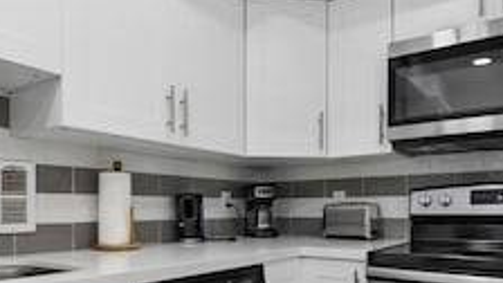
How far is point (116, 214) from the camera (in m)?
1.956
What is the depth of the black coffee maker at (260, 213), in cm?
268.4
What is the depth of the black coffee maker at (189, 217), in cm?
238.5
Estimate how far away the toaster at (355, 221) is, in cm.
246.4
